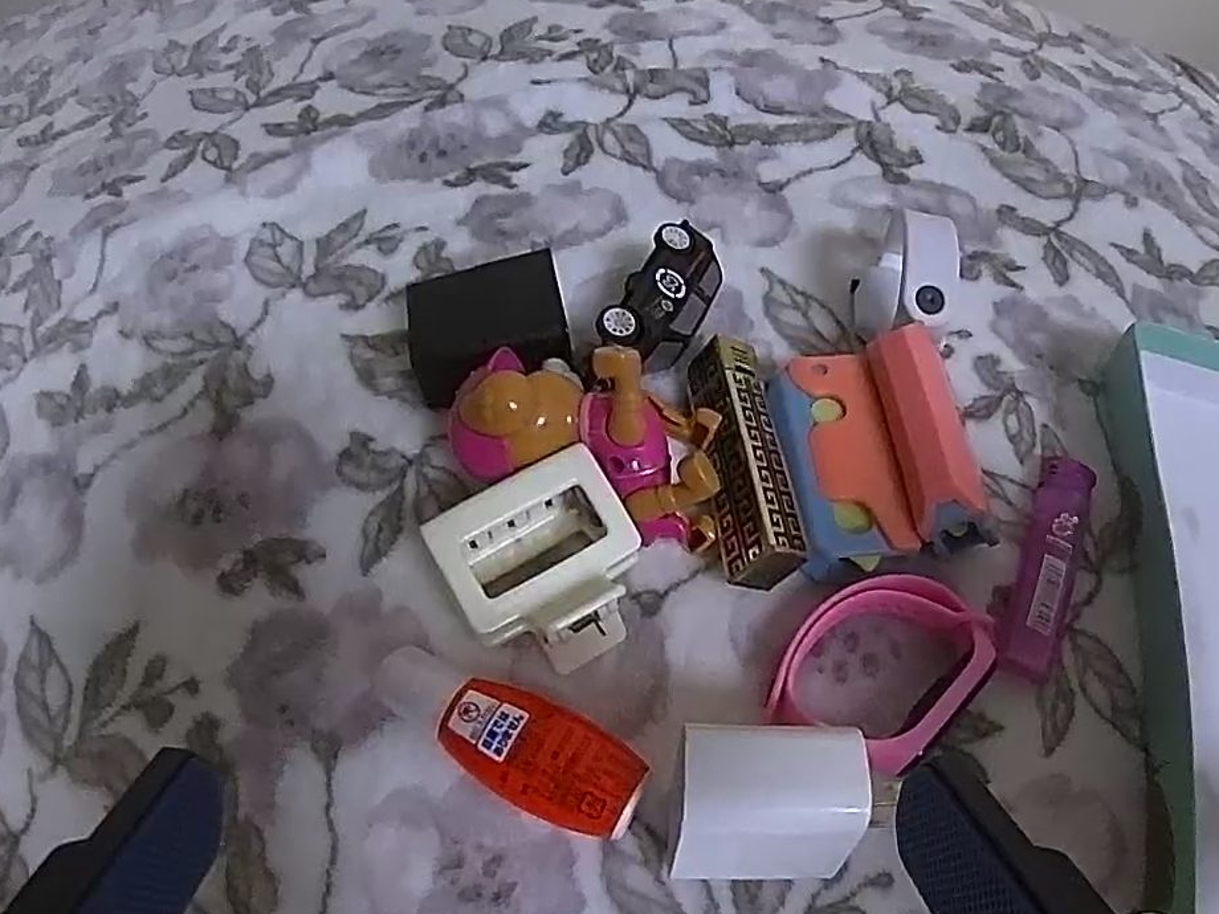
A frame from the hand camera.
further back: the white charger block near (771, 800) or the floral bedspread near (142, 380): floral bedspread
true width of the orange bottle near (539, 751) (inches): 1.0
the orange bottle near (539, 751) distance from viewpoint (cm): 19.0
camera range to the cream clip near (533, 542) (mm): 217
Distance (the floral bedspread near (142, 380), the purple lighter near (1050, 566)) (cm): 32.3
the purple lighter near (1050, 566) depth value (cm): 21.2
